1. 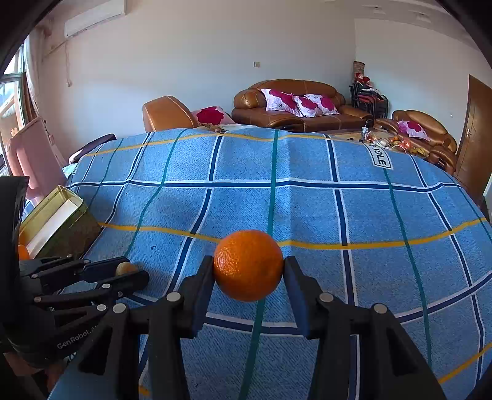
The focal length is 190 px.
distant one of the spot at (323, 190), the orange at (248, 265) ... spot at (323, 190)
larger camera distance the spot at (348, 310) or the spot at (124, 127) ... spot at (124, 127)
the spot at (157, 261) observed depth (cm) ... 17
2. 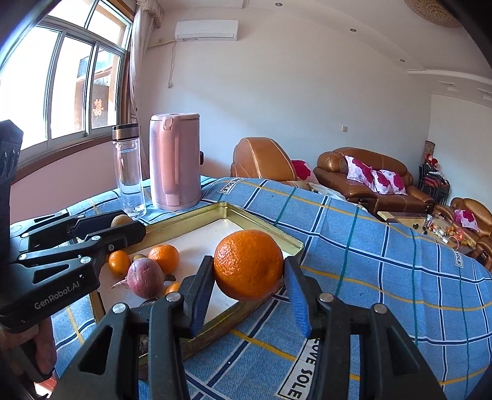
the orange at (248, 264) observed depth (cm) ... 10
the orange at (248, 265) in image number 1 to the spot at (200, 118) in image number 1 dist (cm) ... 191
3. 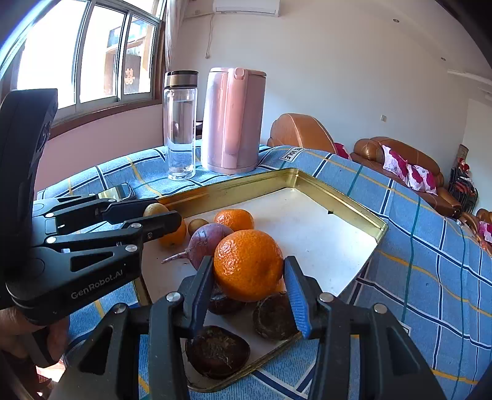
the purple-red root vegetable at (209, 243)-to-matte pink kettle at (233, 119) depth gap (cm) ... 13
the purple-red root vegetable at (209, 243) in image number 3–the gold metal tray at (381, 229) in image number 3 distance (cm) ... 23
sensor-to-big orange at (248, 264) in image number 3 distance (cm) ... 10
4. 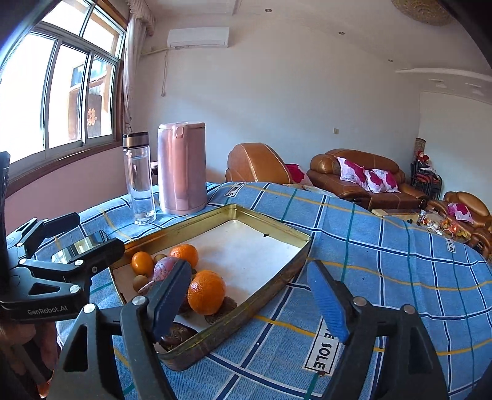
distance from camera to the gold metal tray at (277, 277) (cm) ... 23
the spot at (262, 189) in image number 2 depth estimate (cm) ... 45
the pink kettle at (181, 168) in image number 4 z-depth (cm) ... 37
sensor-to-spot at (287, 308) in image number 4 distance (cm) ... 23
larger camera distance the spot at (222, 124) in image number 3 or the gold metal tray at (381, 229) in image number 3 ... spot at (222, 124) in image number 3
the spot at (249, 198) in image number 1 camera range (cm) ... 22
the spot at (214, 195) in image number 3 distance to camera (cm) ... 26
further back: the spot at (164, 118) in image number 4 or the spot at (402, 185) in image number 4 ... spot at (402, 185) in image number 4
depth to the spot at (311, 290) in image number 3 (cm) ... 8
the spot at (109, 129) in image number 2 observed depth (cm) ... 144
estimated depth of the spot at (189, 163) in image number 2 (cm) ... 41
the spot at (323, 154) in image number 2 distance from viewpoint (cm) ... 248
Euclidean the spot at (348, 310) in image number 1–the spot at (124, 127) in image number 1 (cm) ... 264
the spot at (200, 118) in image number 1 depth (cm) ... 168
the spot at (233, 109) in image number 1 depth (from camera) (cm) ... 232
